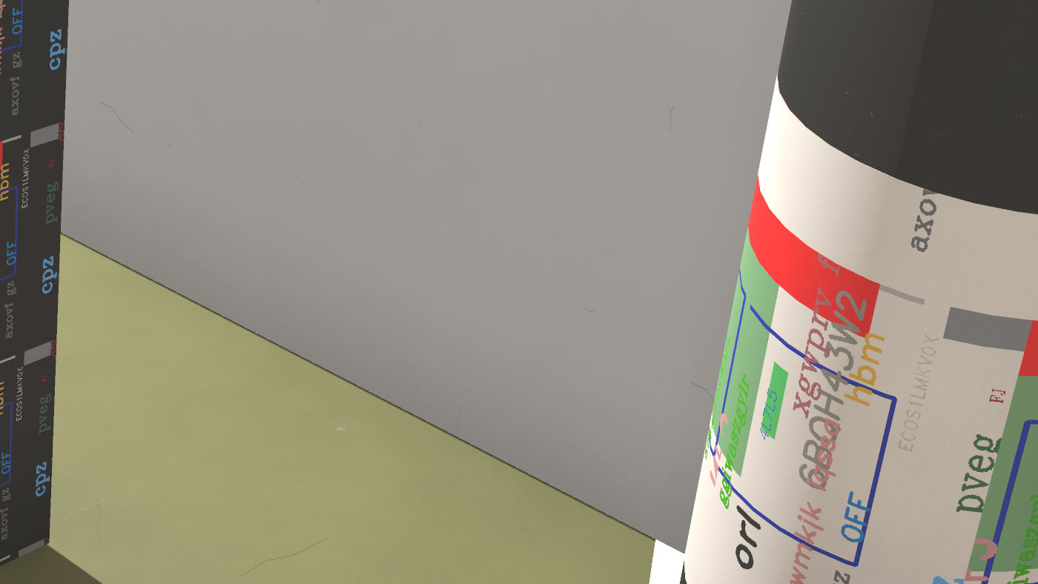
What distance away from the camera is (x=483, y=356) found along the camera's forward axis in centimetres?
61.2

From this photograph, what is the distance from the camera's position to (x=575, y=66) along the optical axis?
1.847 feet

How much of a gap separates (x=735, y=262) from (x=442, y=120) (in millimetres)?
88

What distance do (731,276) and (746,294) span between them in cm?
8.0

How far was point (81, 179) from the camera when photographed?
684 mm

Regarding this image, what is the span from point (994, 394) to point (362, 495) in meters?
0.20

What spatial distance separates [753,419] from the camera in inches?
18.68

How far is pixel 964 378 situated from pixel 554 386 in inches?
6.89

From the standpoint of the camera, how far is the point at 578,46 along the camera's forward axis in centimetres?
56.0

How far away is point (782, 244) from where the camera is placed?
0.46 meters

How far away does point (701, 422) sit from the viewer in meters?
0.57

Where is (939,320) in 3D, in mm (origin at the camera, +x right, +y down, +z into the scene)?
(77, 5, 438)

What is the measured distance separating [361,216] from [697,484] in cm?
11.4

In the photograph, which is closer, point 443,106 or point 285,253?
point 443,106

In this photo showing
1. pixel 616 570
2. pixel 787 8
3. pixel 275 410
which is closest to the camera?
pixel 787 8

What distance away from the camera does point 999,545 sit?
0.46 meters

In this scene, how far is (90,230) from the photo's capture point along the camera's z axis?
2.259 ft

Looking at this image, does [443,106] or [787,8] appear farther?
[443,106]

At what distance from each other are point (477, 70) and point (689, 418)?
99 mm

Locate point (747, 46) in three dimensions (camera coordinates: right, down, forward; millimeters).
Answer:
(51, -55, 532)

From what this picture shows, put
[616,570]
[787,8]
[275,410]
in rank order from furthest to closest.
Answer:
1. [275,410]
2. [616,570]
3. [787,8]

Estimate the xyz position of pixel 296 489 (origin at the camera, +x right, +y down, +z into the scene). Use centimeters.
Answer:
(-5.6, 4.9, 59.7)

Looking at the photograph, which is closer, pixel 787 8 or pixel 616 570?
pixel 787 8
